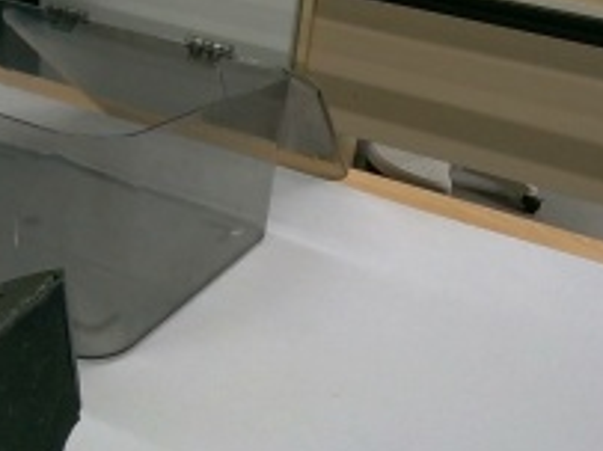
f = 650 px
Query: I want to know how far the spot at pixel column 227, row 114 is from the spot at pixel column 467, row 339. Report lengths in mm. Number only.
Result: 160
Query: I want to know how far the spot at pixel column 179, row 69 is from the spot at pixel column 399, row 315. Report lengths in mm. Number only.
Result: 194
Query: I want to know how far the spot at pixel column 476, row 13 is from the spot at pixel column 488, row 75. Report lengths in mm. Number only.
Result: 332
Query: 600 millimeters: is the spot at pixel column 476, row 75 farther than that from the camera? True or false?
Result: true
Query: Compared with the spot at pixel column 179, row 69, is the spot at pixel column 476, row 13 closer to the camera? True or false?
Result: false
